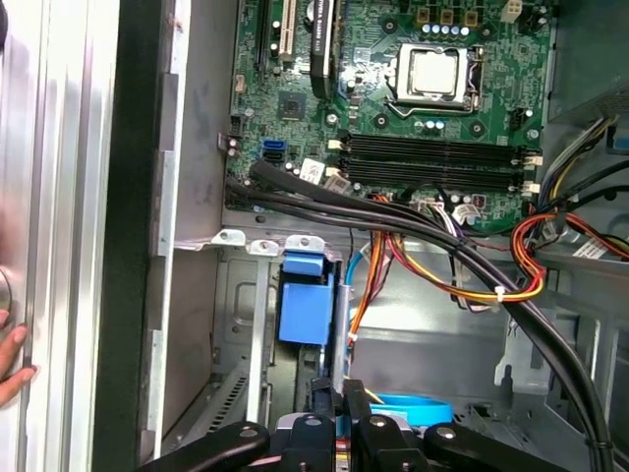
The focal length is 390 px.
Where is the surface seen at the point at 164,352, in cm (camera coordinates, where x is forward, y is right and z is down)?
(16.6, -6.5, 4.8)

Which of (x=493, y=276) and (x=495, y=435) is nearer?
(x=493, y=276)

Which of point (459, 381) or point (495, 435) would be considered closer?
point (495, 435)

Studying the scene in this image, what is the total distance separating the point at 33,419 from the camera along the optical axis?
0.345 meters

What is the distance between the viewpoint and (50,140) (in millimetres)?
338

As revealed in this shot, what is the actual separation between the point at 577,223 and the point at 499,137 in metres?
0.089

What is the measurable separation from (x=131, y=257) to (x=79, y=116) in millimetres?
250

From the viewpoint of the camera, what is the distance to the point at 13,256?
34.3 cm

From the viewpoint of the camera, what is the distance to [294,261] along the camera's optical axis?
0.167m

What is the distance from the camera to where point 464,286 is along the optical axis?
0.853 feet

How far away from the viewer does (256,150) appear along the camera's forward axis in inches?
12.23

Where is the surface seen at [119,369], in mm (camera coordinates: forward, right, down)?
(159, -81, 53)

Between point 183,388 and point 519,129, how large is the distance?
306mm

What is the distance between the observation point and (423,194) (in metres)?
0.299

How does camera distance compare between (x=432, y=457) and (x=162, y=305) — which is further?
(x=162, y=305)

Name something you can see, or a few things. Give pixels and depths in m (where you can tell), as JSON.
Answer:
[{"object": "bright metal CPU socket", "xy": [432, 72], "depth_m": 0.299}, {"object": "cables", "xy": [463, 266]}, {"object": "drive bay latch", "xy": [302, 313], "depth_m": 0.172}]

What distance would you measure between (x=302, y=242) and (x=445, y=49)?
0.223 m

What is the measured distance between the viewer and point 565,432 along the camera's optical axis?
9.62 inches
